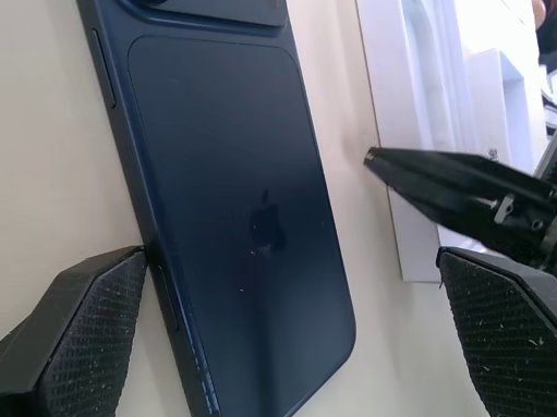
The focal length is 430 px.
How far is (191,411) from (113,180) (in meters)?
0.061

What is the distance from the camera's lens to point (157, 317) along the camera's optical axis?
0.102 m

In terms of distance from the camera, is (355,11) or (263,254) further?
(355,11)

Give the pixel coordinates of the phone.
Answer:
[232, 179]

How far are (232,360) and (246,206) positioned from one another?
0.042m

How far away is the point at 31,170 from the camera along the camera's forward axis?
86 mm

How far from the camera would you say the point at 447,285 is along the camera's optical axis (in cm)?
10.0

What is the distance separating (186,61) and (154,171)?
3.2cm

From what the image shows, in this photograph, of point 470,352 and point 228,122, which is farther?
point 228,122

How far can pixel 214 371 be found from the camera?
104 mm

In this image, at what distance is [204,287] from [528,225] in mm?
137

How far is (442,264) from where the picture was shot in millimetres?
103

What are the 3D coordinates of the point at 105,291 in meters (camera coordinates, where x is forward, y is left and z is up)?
(0.074, 0.031, -0.015)

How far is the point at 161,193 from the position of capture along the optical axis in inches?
3.93

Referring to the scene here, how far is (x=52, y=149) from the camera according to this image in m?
0.090

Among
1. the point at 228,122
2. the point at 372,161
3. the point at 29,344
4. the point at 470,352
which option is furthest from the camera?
the point at 372,161

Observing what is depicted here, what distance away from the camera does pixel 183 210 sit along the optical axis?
0.340ft

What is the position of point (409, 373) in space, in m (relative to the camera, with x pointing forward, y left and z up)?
(0.220, -0.067, -0.085)
